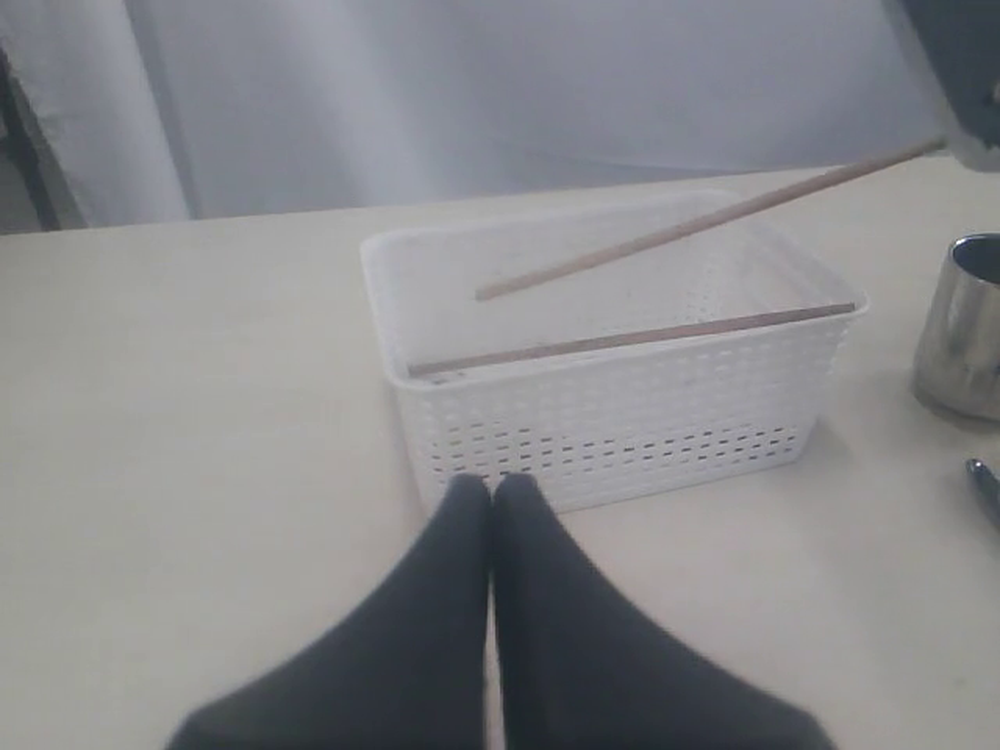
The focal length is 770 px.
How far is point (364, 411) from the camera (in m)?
0.446
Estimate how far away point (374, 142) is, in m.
0.820
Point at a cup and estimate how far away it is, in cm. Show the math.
Pixel: (961, 328)
Edges: (956, 241), (956, 413)
Apparent span = 413 - 241 = 172 px
Physical span ~ 9.1 cm
Depth = focal length * physical span / apparent span = 770 * 9.1 / 172 = 40.7 cm
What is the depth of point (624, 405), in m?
0.336
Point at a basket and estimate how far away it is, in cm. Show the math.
Pixel: (610, 392)
Edges: (392, 384), (854, 318)
Apparent span = sqrt((854 - 392)**2 + (384 - 318)**2) = 467 px
Physical span ~ 20.2 cm
Depth = focal length * physical span / apparent span = 770 * 20.2 / 467 = 33.3 cm
